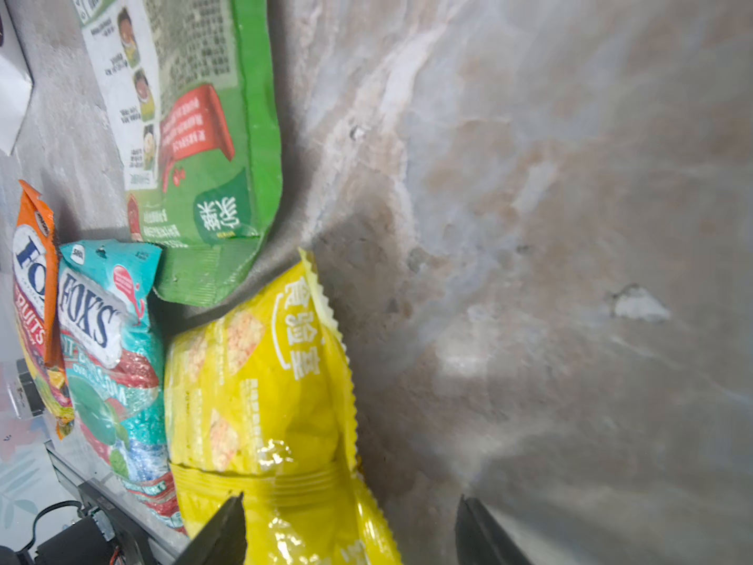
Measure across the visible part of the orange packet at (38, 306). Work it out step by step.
True size ~ 16.4 cm
Endpoints: (27, 183), (48, 409)
Size in pixels = sqrt((48 - 27)**2 + (409 - 183)**2) = 227 px
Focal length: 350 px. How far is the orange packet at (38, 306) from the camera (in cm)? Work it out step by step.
Distance = focal length * true size / size in pixels = 350 * 16.4 / 227 = 25.3 cm
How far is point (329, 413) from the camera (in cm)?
9.8
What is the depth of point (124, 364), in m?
0.160
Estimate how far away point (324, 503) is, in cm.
9.7
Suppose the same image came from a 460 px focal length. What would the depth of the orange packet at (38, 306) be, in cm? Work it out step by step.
Distance = focal length * true size / size in pixels = 460 * 16.4 / 227 = 33.2 cm
